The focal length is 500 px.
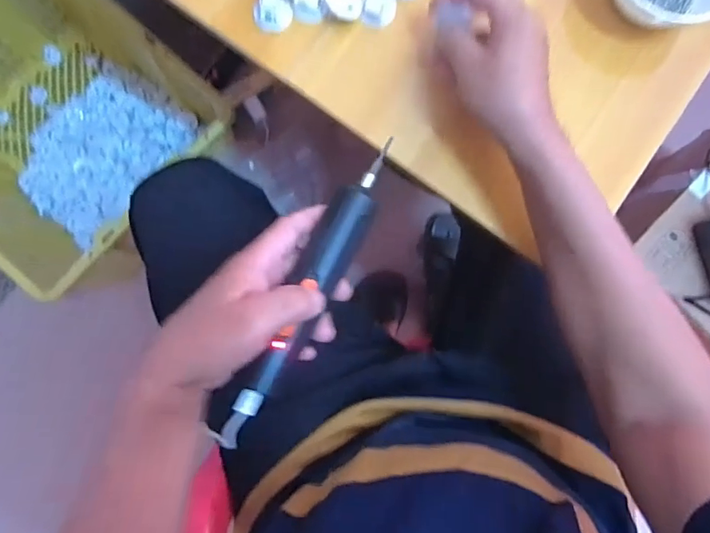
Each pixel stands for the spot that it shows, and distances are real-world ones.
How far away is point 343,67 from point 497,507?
0.360 meters

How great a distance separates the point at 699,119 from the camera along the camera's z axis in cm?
103.0

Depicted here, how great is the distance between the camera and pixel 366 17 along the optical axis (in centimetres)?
42.4

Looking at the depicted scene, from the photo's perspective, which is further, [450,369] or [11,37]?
[11,37]

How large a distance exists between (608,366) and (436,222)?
1.879 feet

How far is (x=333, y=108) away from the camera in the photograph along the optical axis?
42.6cm

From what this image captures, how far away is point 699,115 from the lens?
1.029 metres

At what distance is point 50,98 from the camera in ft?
3.007

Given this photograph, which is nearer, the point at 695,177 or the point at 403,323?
the point at 695,177

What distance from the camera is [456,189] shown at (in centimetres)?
41.2

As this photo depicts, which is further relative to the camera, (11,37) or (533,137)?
(11,37)

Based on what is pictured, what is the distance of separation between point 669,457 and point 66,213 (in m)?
0.883

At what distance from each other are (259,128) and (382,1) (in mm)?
503

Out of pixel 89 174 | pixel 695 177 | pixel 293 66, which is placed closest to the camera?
pixel 293 66

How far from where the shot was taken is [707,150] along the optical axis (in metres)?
0.699

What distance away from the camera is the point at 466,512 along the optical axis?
1.069 feet

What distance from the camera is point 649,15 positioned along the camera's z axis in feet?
1.338

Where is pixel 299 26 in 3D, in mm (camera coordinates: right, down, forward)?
(-47, -206, 424)

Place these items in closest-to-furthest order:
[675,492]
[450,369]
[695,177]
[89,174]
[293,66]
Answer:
[675,492] < [293,66] < [450,369] < [695,177] < [89,174]

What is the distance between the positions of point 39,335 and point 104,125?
0.394 m

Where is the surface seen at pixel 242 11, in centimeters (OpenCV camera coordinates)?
(-9.6, -22.2, 43.1)

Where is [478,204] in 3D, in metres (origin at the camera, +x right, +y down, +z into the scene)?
(0.105, -0.052, 0.408)

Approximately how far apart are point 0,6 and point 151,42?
341 millimetres
